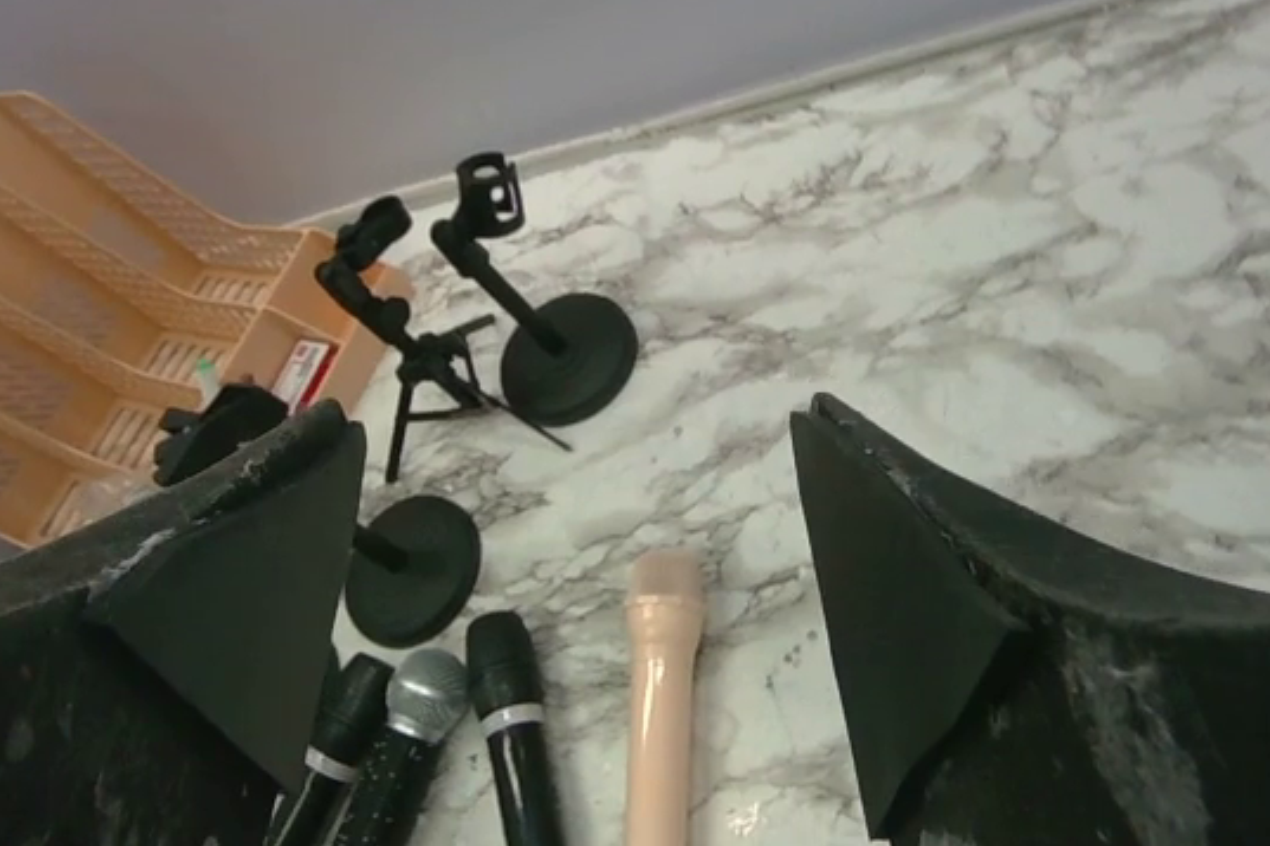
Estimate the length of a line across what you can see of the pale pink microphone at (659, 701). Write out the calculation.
Real size ≈ 3.4 cm
Edge pixels: (631, 701), (690, 702)
Size in pixels = √((690 - 631)² + (702 - 701)²) = 59 px
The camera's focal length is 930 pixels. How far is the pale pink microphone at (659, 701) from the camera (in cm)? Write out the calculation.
Distance = focal length · real size / size in pixels = 930 · 3.4 / 59 = 53.6 cm
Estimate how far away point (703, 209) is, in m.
0.751
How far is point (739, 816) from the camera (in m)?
0.491
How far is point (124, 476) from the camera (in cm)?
83.7
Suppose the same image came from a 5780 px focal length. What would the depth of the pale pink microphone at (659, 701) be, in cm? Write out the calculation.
Distance = focal length · real size / size in pixels = 5780 · 3.4 / 59 = 333.1 cm
